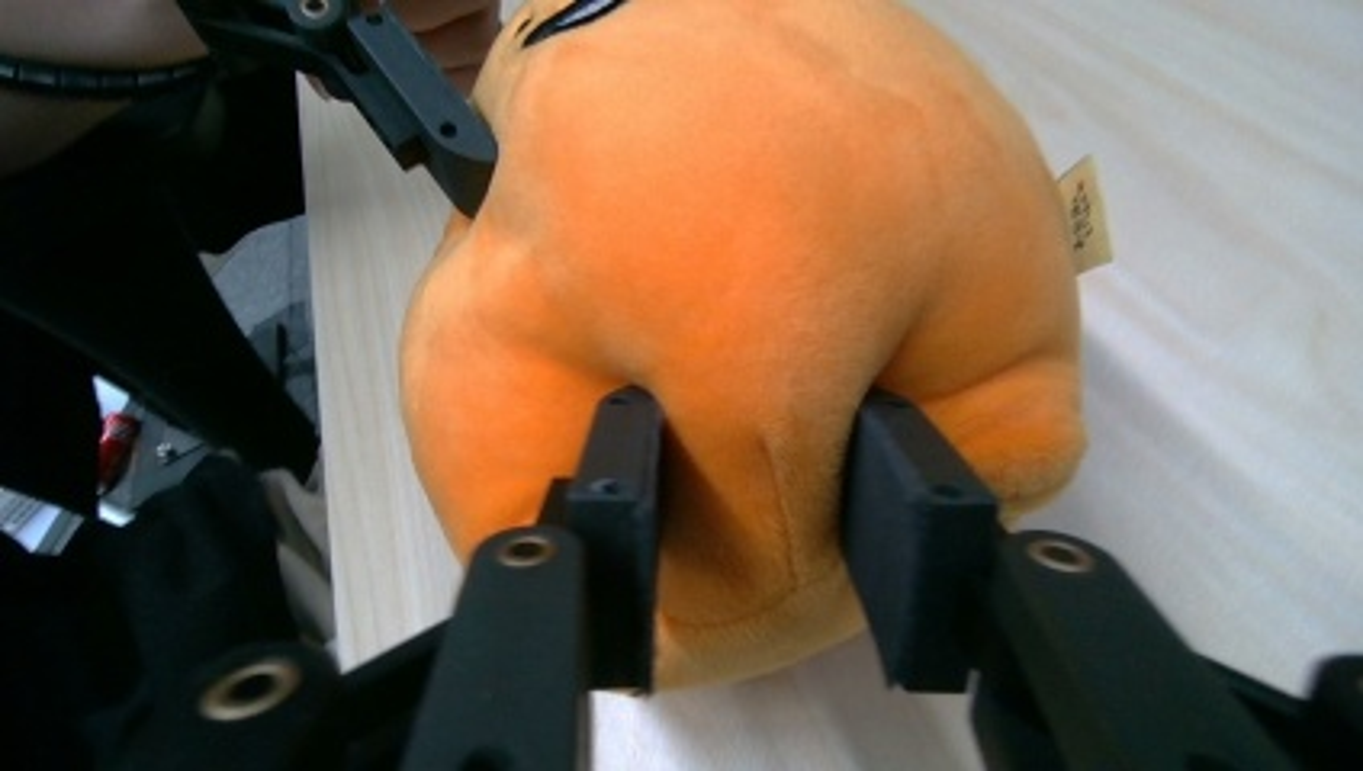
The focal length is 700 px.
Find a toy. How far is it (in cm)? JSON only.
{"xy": [763, 242], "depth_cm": 8.2}
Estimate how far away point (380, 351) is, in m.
0.247
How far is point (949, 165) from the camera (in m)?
0.085
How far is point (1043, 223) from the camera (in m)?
0.093
